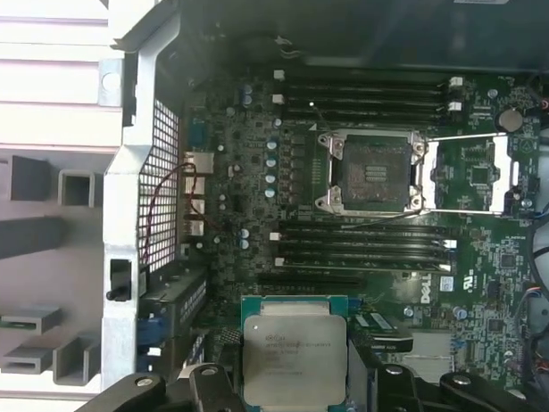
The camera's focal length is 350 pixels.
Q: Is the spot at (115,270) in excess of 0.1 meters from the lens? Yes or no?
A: yes
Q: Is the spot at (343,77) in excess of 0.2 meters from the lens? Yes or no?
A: yes
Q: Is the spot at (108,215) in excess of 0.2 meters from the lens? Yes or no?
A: no
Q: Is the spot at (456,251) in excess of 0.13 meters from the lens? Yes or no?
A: yes
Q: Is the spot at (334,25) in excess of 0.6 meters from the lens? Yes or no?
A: no
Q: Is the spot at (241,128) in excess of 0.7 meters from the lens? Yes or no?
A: no
